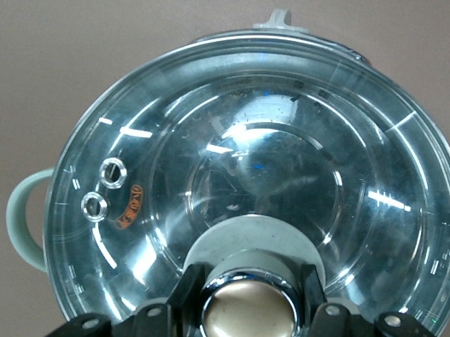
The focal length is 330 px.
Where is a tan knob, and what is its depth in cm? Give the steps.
Location: (250, 319)
Endpoints: (201, 318), (295, 318)
Size in the image = 295 - 201 = 94 px
Real size ≈ 3.7 cm
Distance = focal length · real size / size in the image = 330 · 3.7 / 94 = 13.0 cm
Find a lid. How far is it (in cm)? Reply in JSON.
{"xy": [253, 161], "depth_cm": 20.3}
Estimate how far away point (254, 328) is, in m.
0.131
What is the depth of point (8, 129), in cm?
31.1
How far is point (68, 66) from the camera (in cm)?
30.0
